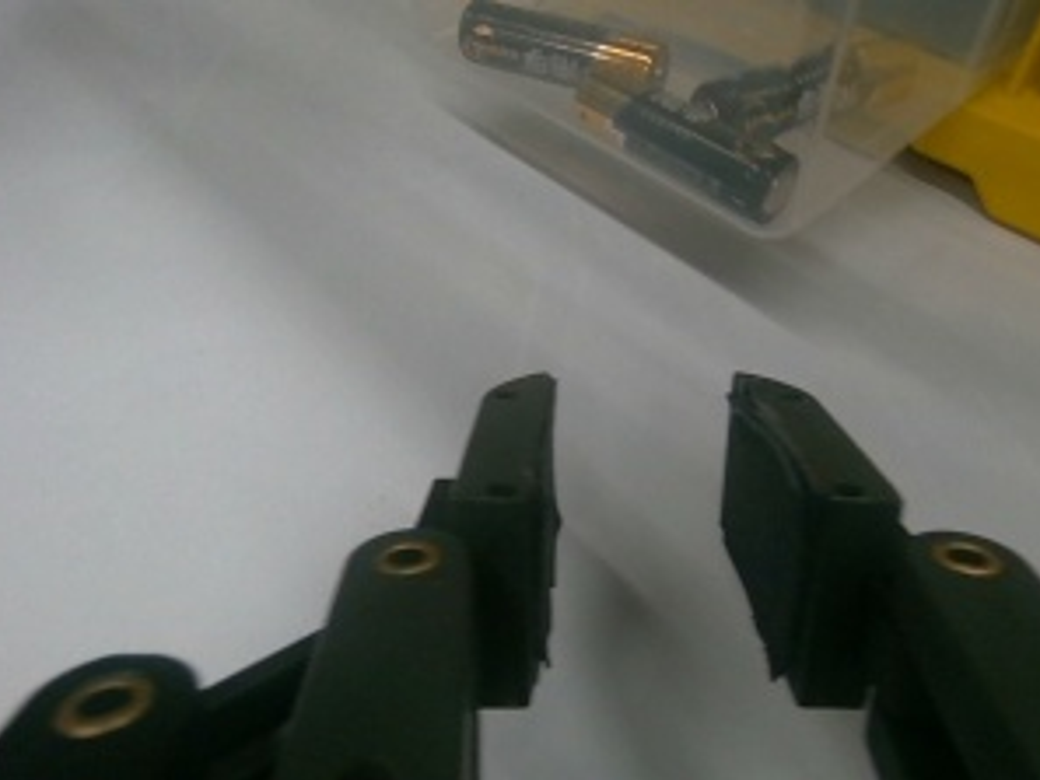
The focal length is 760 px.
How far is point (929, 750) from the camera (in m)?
0.066
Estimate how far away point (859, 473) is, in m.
0.079
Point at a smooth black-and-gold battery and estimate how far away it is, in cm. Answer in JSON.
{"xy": [516, 40], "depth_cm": 17.3}
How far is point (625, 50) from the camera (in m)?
0.154
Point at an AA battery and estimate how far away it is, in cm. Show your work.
Position in the image: (733, 166)
Opposite edges: (670, 174), (699, 114)
Size in the image = √((699 - 670)² + (174 - 114)²) = 67 px
Physical size ≈ 1.2 cm
Distance from the camera = focal length · physical size / size in the image = 760 · 1.2 / 67 = 13.6 cm
